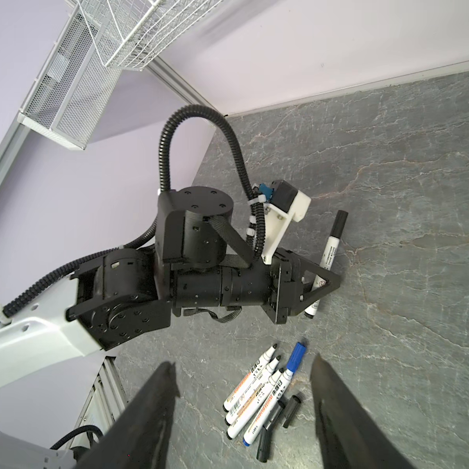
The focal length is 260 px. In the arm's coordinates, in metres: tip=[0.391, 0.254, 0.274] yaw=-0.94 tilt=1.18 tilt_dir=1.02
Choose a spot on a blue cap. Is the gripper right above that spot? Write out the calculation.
Blue cap: pixel (300, 349)
Spot straight below the gripper: (421, 390)
Offset right in the picture ≈ -0.124 m
Offset up in the picture ≈ 0.047 m
Picture right, in the arm's axes = (cos(yaw), sin(yaw)) = (cos(-0.94), sin(-0.94)) = (0.590, -0.808)
Picture up, in the arm's axes = (-sin(yaw), cos(yaw)) = (0.808, 0.590)
Move = offset right × picture right + offset up × picture up = -0.124 × (0.590, -0.808) + 0.047 × (0.808, 0.590) = (-0.035, 0.128) m
Goal = tip + move = (0.391, 0.254) + (-0.035, 0.128) = (0.356, 0.382) m
Distance to move = √((-0.035)² + 0.128²) = 0.133 m
Lined up (within 0.02 m)? 0.133 ≥ 0.02, so no
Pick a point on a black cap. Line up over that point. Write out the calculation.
Black cap: pixel (339, 223)
Spot straight below the gripper: (421, 390)
Offset right in the picture ≈ -0.036 m
Offset up in the picture ≈ 0.190 m
Picture right, in the arm's axes = (cos(yaw), sin(yaw)) = (cos(-0.94), sin(-0.94)) = (0.590, -0.808)
Picture up, in the arm's axes = (-sin(yaw), cos(yaw)) = (0.808, 0.590)
Move = offset right × picture right + offset up × picture up = -0.036 × (0.590, -0.808) + 0.190 × (0.808, 0.590) = (0.132, 0.141) m
Goal = tip + move = (0.391, 0.254) + (0.132, 0.141) = (0.523, 0.395) m
Distance to move = √(0.132² + 0.141²) = 0.193 m
Lined up to begin with (within 0.02 m)? 0.193 ≥ 0.02, so no
